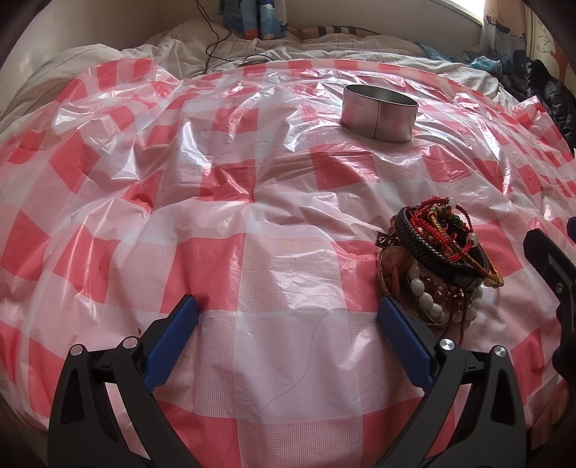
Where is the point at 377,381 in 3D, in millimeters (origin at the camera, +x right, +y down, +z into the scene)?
(43, 69, 81)

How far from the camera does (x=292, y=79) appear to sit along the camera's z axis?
355 mm

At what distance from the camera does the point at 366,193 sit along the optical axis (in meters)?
0.171

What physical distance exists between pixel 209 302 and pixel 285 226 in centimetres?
7.4

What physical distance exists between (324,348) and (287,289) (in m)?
0.037

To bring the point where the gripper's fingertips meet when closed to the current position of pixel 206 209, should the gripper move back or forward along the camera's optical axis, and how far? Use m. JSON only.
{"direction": "forward", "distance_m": 0.039}

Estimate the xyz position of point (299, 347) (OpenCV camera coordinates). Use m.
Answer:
(0.006, 0.052, 0.094)

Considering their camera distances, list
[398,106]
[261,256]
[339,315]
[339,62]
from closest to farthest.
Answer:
1. [339,315]
2. [261,256]
3. [398,106]
4. [339,62]

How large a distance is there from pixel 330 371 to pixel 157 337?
0.250 ft

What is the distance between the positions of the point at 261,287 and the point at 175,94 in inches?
18.59

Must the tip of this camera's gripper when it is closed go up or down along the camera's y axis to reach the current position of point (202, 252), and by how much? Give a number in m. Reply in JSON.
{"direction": "up", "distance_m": 0.024}

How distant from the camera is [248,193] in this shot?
19.6 centimetres

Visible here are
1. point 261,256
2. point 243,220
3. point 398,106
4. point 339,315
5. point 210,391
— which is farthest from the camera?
point 398,106

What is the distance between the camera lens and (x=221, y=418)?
7.1 centimetres

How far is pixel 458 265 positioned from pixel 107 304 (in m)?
0.217

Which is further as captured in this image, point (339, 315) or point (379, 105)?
point (379, 105)

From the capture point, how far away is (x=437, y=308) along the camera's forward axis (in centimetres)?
10.0

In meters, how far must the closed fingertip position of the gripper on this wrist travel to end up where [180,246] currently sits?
0.080

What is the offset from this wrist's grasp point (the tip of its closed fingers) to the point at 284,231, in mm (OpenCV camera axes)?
(-1, -37, 21)

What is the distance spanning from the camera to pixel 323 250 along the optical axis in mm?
138

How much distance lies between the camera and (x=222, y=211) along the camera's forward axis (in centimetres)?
16.8

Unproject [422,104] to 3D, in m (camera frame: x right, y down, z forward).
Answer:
(0.260, -0.248, 0.312)

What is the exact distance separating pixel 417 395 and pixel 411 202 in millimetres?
145

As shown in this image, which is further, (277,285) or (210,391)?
(277,285)

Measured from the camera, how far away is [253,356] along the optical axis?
90 millimetres

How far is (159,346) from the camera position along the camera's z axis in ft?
0.223

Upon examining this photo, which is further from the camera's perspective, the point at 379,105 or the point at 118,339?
the point at 379,105
